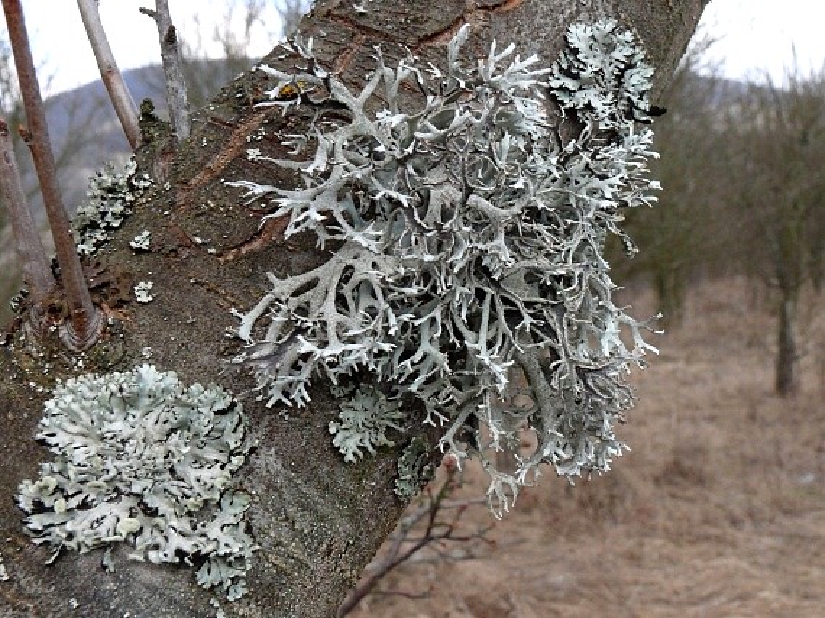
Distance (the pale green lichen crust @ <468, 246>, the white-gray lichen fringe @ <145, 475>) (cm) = 9
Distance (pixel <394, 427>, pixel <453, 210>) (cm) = 5
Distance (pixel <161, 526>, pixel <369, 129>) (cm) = 10
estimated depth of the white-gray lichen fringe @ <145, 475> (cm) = 24
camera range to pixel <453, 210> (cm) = 27
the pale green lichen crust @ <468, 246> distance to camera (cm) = 26
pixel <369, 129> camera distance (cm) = 27
